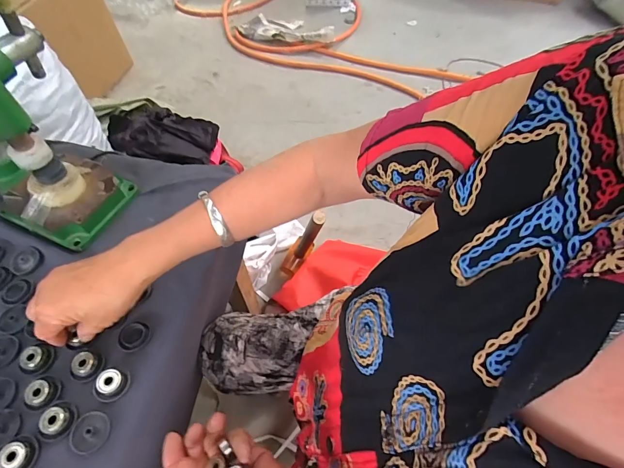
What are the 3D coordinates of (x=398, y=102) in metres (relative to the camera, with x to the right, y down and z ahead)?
(0.347, -0.523, 1.410)

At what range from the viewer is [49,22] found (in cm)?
121.4

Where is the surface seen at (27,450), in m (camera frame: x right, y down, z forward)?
(-0.256, 0.195, 0.319)

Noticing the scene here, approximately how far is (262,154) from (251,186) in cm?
93.8

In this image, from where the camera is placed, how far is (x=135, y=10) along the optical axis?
6.012ft

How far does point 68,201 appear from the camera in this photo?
0.445 meters

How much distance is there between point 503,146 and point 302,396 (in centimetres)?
36.7

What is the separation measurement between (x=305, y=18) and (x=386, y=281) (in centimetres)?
198.7

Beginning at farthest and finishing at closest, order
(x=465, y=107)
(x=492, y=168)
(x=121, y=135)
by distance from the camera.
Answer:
1. (x=121, y=135)
2. (x=465, y=107)
3. (x=492, y=168)

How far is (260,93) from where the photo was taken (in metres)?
1.429

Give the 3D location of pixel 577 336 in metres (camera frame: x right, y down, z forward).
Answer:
(0.118, 0.045, 0.157)

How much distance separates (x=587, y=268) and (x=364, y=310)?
159mm

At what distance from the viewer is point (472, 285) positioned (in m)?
0.211

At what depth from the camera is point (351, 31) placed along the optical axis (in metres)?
1.818

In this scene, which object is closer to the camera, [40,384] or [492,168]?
[492,168]

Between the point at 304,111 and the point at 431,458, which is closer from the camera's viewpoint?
the point at 431,458

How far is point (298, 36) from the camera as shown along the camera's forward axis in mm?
1663

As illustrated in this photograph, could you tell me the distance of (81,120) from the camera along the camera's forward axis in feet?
2.706

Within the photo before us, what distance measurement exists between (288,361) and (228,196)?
0.782 ft

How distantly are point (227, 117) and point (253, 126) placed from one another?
10.5 centimetres

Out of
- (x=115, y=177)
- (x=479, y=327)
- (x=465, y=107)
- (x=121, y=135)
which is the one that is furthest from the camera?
(x=121, y=135)

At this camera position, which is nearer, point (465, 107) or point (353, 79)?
point (465, 107)

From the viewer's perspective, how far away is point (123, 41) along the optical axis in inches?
56.28
